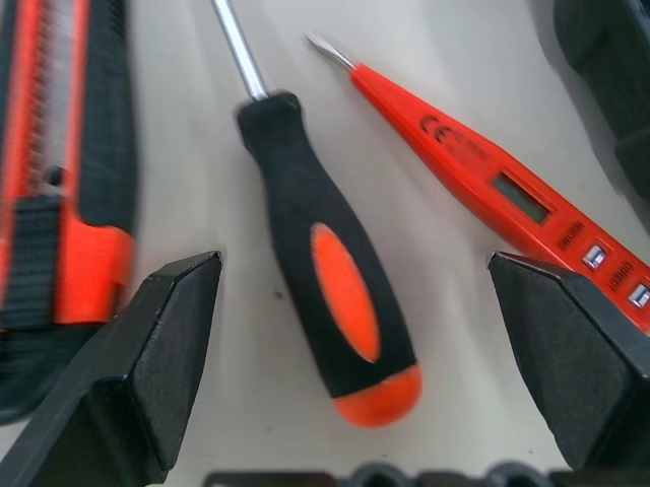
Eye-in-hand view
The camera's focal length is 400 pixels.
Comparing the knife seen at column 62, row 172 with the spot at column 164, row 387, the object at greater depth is the knife seen at column 62, row 172.
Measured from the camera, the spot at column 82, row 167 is 9.9 cm away.
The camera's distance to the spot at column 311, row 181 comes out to 10.3 cm.
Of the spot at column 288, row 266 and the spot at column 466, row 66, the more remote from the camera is the spot at column 466, row 66.
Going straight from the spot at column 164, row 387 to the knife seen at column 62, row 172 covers 6.8 cm.
